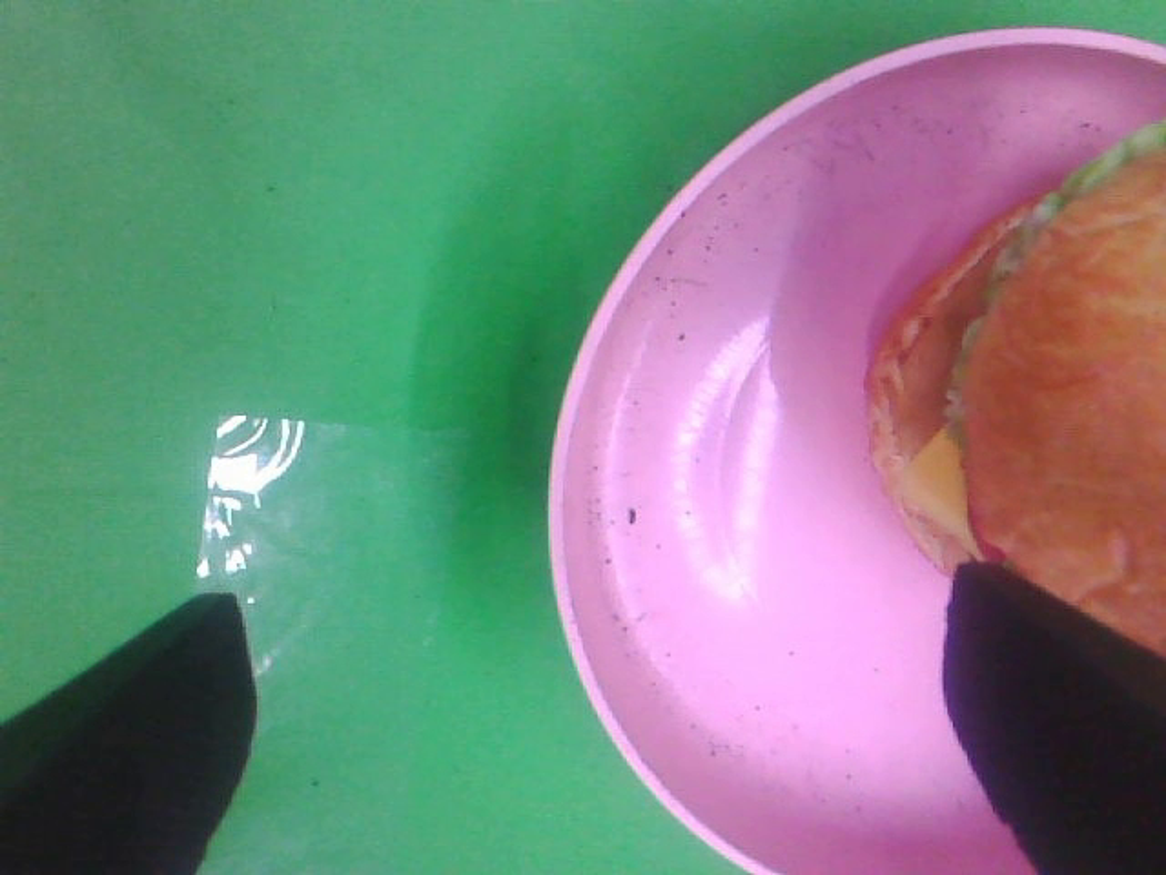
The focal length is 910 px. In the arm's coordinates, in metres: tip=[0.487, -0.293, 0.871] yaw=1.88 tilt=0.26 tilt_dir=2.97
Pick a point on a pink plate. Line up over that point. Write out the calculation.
Pink plate: at (751, 606)
Going straight down, the gripper lands at: (536, 501)
Offset right in the picture ≈ 0.053 m
Offset up in the picture ≈ -0.026 m
Picture right, in the arm's axes = (cos(yaw), sin(yaw)) = (cos(1.88), sin(1.88)) = (-0.304, 0.953)
Picture up, in the arm's axes = (-sin(yaw), cos(yaw)) = (-0.953, -0.304)
Move = offset right × picture right + offset up × picture up = 0.053 × (-0.304, 0.953) + (-0.026) × (-0.953, -0.304) = (0.009, 0.058) m
Target = tip + move = (0.487, -0.293) + (0.009, 0.058) = (0.496, -0.235) m
Length of the move = √(0.009² + 0.058²) = 0.059 m
Lined up to begin with (within 0.02 m)? 0.059 ≥ 0.02, so no
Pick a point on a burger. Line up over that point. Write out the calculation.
Burger: at (1017, 374)
Going straight down, the gripper lands at: (536, 501)
Offset right in the picture ≈ 0.077 m
Offset up in the picture ≈ 0.038 m
Picture right, in the arm's axes = (cos(yaw), sin(yaw)) = (cos(1.88), sin(1.88)) = (-0.304, 0.953)
Picture up, in the arm's axes = (-sin(yaw), cos(yaw)) = (-0.953, -0.304)
Move = offset right × picture right + offset up × picture up = 0.077 × (-0.304, 0.953) + 0.038 × (-0.953, -0.304) = (-0.060, 0.062) m
Target = tip + move = (0.487, -0.293) + (-0.060, 0.062) = (0.427, -0.231) m
Length of the move = √((-0.060)² + 0.062²) = 0.086 m
Lined up to begin with (within 0.02 m)? 0.086 ≥ 0.02, so no
